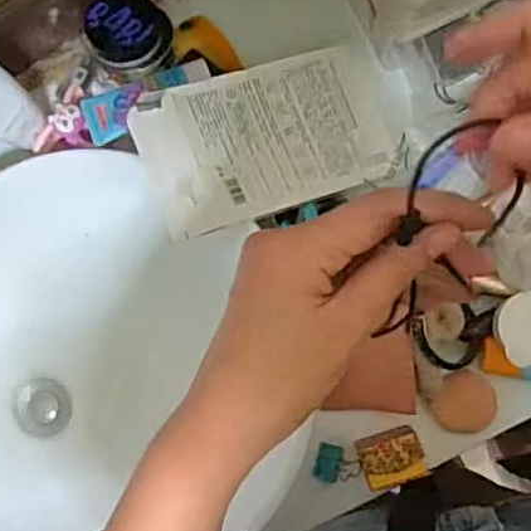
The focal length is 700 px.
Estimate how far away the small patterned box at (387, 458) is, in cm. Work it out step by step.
Edges: (360, 469), (423, 448)
Actual size ≈ 5.7 cm
Size in the image = √((423 - 360)² + (469 - 448)²) = 66 px
Depth = focal length × actual size / size in the image = 700 × 5.7 / 66 = 60.5 cm
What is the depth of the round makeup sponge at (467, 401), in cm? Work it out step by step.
Edges: (428, 403), (497, 402)
Actual size ≈ 6.1 cm
Size in the image = √((497 - 428)² + (403 - 402)²) = 69 px
Depth = focal length × actual size / size in the image = 700 × 6.1 / 69 = 61.9 cm
